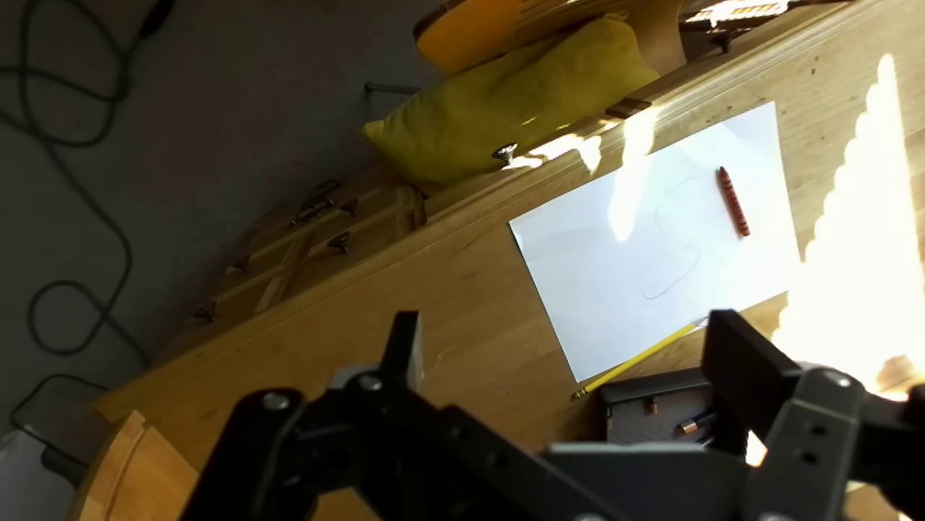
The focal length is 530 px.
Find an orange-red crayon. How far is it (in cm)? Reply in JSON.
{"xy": [724, 174], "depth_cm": 53.8}
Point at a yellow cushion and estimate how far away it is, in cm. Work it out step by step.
Pixel: (557, 80)
Endpoints: (394, 161), (636, 43)
Size in the image = sqrt((636 - 394)^2 + (161 - 43)^2) = 269 px
True size: about 37.4 cm
Depth = focal length * true size / size in the image = 530 * 37.4 / 269 = 73.7 cm
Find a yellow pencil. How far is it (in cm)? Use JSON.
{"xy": [685, 330], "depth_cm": 60.3}
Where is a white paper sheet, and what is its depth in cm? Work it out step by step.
Pixel: (640, 259)
Endpoints: (542, 299), (786, 192)
Size in the image = sqrt((786 - 542)^2 + (299 - 192)^2) = 266 px
True size: about 28.0 cm
Depth = focal length * true size / size in the image = 530 * 28.0 / 266 = 55.8 cm
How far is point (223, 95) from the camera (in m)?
1.17
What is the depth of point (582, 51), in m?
0.72
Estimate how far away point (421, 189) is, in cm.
79.0
